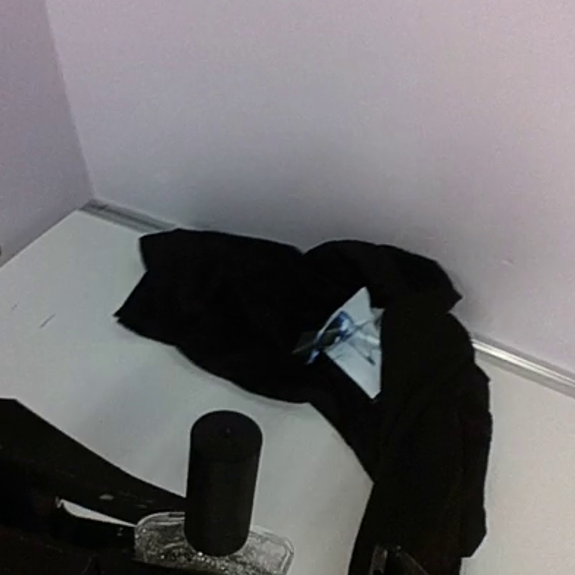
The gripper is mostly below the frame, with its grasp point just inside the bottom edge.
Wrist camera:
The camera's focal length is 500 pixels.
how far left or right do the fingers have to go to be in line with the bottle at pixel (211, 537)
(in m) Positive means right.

-0.010

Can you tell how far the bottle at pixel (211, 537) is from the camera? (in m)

0.107

